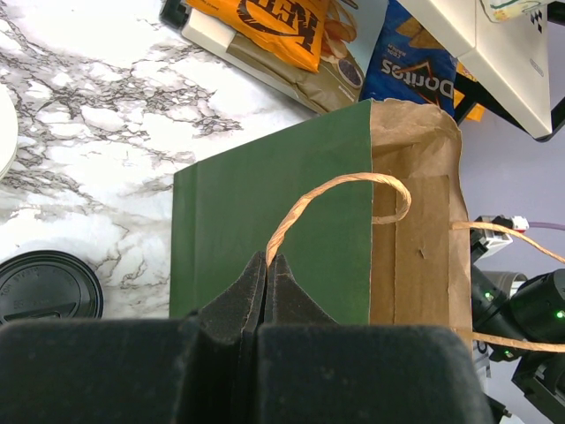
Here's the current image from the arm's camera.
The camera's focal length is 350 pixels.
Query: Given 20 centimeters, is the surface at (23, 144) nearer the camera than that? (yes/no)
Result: No.
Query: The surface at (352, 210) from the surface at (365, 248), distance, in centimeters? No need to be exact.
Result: 2
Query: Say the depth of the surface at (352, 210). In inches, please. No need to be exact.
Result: 7
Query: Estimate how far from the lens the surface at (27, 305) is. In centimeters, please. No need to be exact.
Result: 28
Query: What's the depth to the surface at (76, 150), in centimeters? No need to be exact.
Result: 34
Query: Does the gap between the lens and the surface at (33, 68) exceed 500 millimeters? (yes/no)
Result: No.
